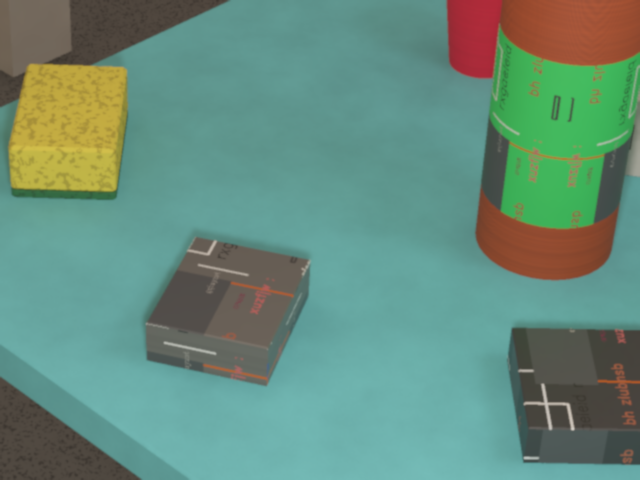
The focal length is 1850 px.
Tell me the distance from the camera to the box at 228,311. In cm, please. A rough figure will do.
106 cm
Give me the depth of the sponge at 69,132. In cm, please. A rough figure will do.
119 cm
how far away is pixel 610,397 from the camera in this shot
In cm, please. A rough figure will do.
102 cm
which is deeper pixel 48,342 or pixel 14,93
Pixel 14,93
Tell me how far it is between the sponge at 69,132 and pixel 610,397. In cm, please. A rough figure will do.
40 cm
What distance is pixel 249,340 from the camera at? In cm, please. A rough figure will do.
104 cm
